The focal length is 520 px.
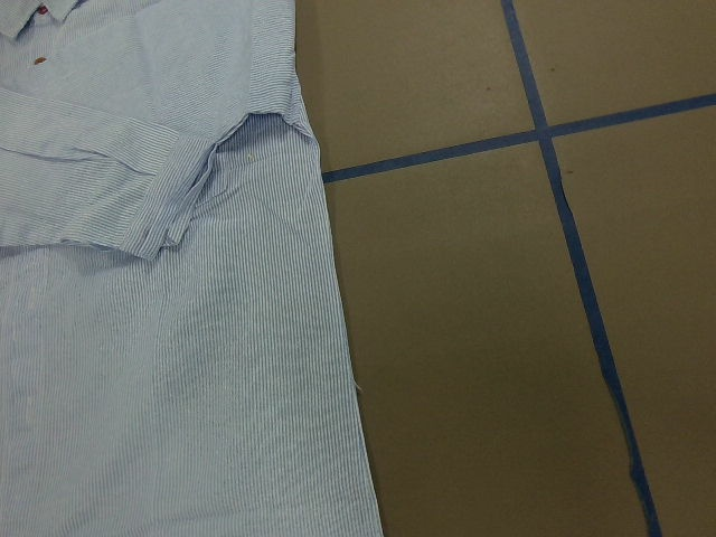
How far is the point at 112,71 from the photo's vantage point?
509 millimetres

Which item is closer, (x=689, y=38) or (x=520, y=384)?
(x=520, y=384)

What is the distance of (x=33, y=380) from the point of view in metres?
0.417

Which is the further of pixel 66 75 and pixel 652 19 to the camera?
pixel 66 75

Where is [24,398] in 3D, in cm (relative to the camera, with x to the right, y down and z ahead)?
(-26.9, 10.6, 41.3)

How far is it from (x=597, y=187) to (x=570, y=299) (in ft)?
0.299

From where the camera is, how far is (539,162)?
406 mm

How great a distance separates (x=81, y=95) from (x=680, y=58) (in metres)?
0.538

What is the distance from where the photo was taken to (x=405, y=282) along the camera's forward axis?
0.395 metres

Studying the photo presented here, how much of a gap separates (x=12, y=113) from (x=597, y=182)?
21.57 inches

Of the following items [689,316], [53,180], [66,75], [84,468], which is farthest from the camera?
[66,75]

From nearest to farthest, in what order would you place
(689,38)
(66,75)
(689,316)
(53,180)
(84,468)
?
(689,316), (84,468), (689,38), (53,180), (66,75)

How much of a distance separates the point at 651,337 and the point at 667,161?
13.6 cm

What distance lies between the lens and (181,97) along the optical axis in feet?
1.593

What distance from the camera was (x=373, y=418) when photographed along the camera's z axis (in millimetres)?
369

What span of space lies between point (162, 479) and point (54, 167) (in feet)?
1.003

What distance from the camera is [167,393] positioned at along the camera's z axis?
39.5cm

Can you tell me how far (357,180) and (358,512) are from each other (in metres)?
0.251

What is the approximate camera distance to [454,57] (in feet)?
1.470

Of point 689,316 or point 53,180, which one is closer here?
point 689,316

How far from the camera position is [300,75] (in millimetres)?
472

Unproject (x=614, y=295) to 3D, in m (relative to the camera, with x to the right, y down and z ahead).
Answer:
(0.181, 0.021, 0.367)

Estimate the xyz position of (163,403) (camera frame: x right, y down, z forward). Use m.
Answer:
(-0.149, 0.104, 0.393)
